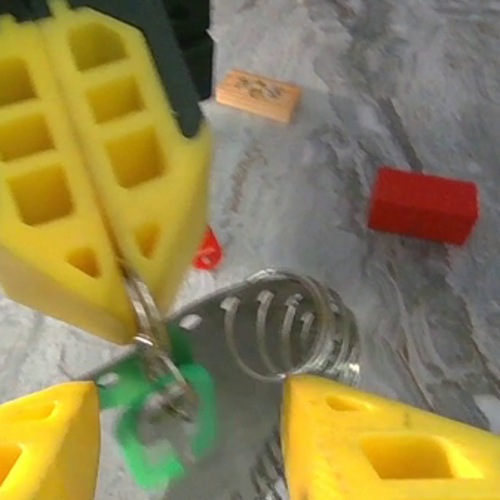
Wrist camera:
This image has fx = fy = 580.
Query: Suppose the frame gets spun around a half turn. Would the green key at column 153, row 422 then be to the left or right of the small wooden tag at column 257, row 95?
1: left
2: right
Result: 2
Query: Switching sharp focus from the small wooden tag at column 257, row 95 to the green key at column 153, row 422, should the focus distance move nearer or farther?
1: nearer
2: farther
Result: 1
Query: Advising a photographer using on-camera flash on two matching objects: which risks being underexposed, the green key at column 153, row 422 or the small wooden tag at column 257, row 95?
1: the small wooden tag
2: the green key
Result: 1
Query: In a horizontally flipped copy of this photo, which side of the red block at column 423, row 202 would the small wooden tag at column 257, row 95 be on: left or right?
1: right
2: left
Result: 1
Query: Trimming the picture strip by strip from its bottom, does the green key at column 153, row 422 survive longer than the red block at column 423, row 202?
1: no
2: yes
Result: 1
Query: Measuring each object's horizontal distance from the right edge of the image, which is farther, the red block at column 423, row 202 or the green key at column 153, row 422?
1: the red block
2: the green key
Result: 2
